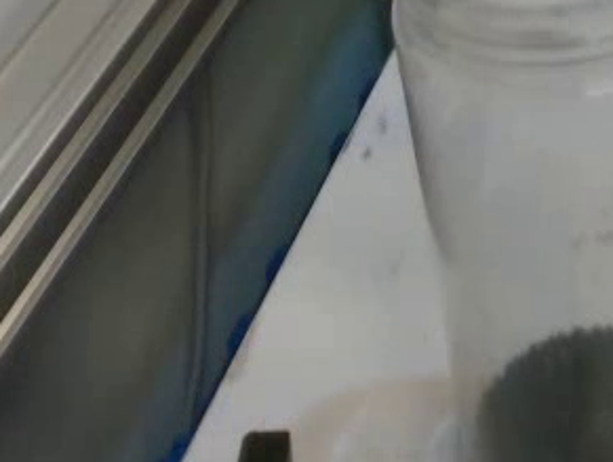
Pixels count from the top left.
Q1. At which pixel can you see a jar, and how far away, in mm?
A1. (569, 182), 240 millimeters

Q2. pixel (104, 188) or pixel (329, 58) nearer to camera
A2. pixel (104, 188)

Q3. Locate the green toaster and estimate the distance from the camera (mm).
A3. not found

